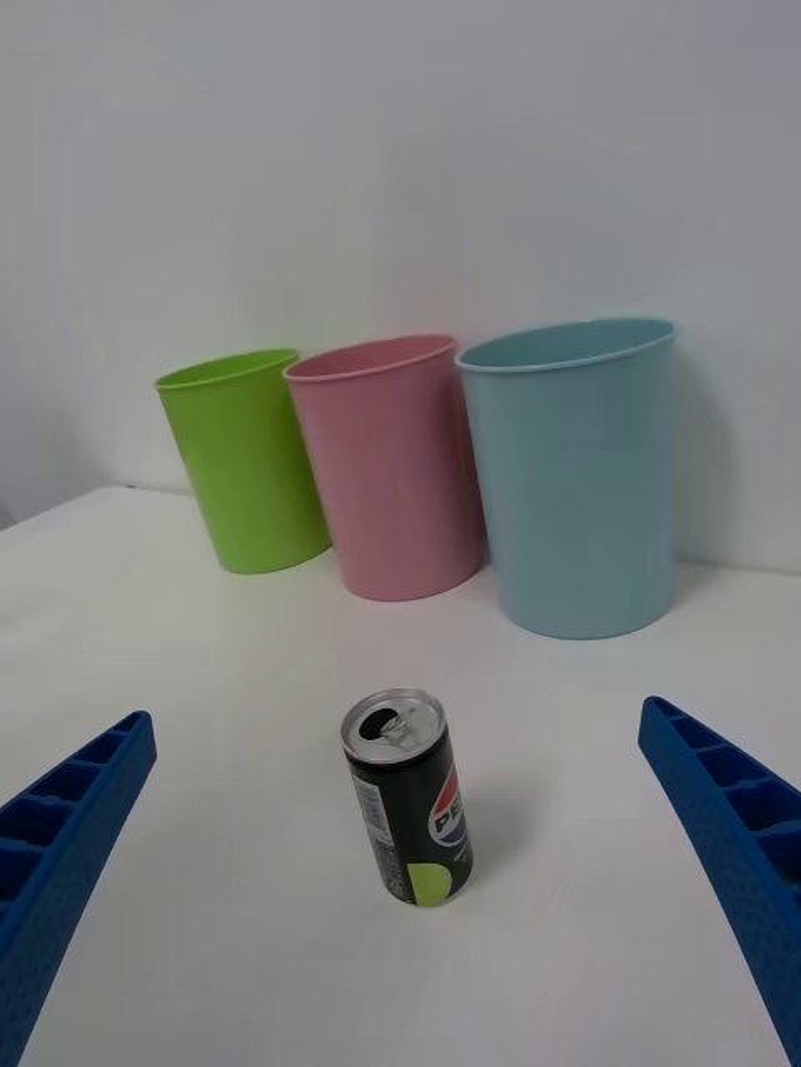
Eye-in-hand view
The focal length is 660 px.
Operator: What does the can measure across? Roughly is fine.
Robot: 5 cm
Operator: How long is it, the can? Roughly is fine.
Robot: 11 cm
